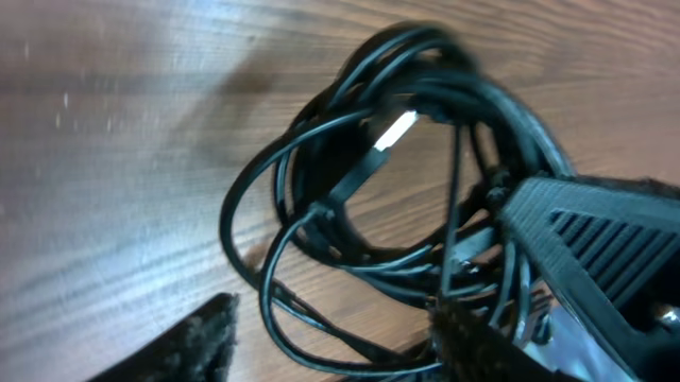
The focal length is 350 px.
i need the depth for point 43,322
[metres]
0.193 metres
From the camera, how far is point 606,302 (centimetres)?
11.1 centimetres
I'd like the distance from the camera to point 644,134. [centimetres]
46.9 centimetres
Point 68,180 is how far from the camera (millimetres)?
174 millimetres
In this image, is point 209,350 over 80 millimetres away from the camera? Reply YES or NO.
NO
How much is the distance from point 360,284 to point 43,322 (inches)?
8.6 inches
